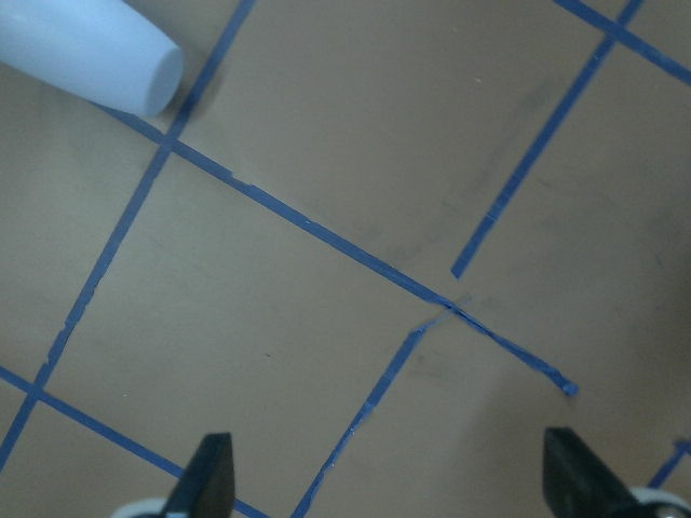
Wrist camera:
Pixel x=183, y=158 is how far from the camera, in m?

around 0.39 metres

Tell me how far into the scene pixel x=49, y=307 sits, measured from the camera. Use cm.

around 40 centimetres

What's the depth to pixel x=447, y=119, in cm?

around 38 centimetres

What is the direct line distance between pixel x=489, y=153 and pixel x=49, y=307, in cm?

around 37 centimetres

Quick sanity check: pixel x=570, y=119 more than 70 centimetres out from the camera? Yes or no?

no

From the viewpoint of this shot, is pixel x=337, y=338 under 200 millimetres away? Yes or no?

no

